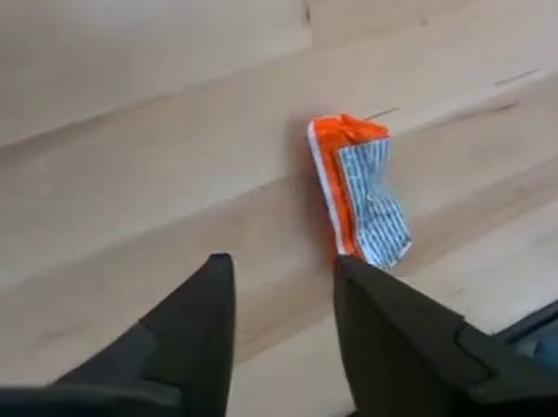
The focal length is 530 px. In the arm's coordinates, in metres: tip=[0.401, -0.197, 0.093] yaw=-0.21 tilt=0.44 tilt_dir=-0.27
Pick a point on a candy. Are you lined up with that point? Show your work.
Candy: pixel (361, 193)
Spot straight below the gripper: (156, 153)
Error right in the image ≈ 0.073 m
Error up in the image ≈ -0.020 m
Image right, in the arm's axes = (cos(yaw), sin(yaw)) = (cos(-0.21), sin(-0.21)) = (0.978, -0.208)
Image up, in the arm's axes = (-sin(yaw), cos(yaw)) = (0.208, 0.978)
Move = error right × image right + error up × image up = 0.073 × (0.978, -0.208) + (-0.020) × (0.208, 0.978) = (0.067, -0.035) m
Target = tip + move = (0.401, -0.197) + (0.067, -0.035) = (0.468, -0.232) m
Distance to move = √(0.067² + (-0.035)²) = 0.076 m
Lined up (within 0.02 m)? 0.076 ≥ 0.02, so no
